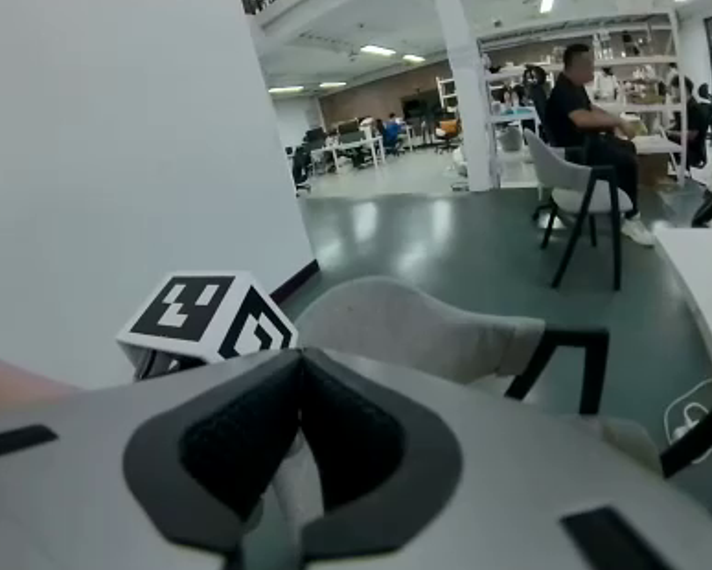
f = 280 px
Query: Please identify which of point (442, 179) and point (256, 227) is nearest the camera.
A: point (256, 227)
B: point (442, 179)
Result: A
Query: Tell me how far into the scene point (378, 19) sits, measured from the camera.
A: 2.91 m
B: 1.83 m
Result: A
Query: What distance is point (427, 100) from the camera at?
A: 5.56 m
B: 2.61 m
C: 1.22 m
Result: A
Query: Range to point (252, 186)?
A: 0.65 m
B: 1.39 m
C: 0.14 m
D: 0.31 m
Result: B
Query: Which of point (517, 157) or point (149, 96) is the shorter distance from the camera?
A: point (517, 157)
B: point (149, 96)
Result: B
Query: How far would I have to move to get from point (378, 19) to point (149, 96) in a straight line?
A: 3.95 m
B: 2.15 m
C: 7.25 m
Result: A
